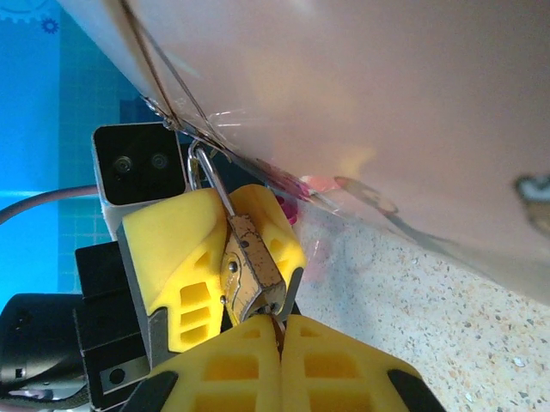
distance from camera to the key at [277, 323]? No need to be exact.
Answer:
The key at [277, 323] sits about 3 in away.
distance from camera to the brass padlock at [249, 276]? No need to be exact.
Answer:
The brass padlock at [249, 276] sits about 4 in away.
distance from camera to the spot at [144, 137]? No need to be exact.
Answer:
The spot at [144, 137] sits about 7 in away.
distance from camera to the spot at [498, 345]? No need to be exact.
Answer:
The spot at [498, 345] sits about 6 in away.
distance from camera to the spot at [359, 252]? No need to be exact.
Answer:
The spot at [359, 252] sits about 12 in away.
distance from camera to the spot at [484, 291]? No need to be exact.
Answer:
The spot at [484, 291] sits about 7 in away.
